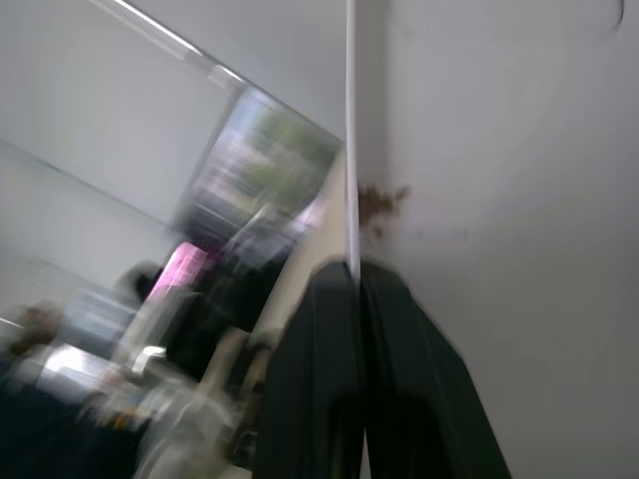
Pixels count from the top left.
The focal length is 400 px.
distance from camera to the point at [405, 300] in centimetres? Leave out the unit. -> 7.3
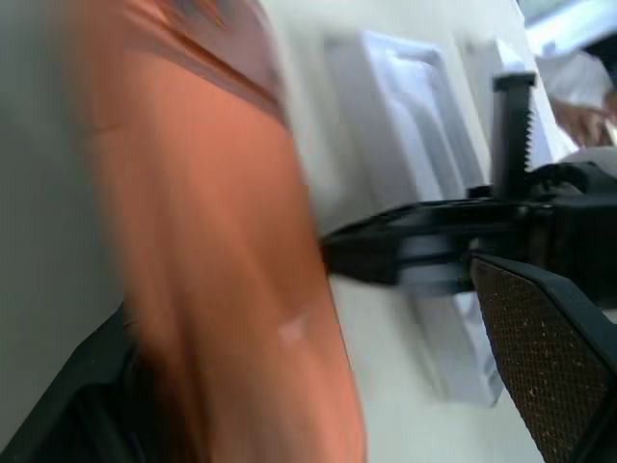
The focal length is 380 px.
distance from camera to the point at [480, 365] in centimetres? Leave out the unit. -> 17.8
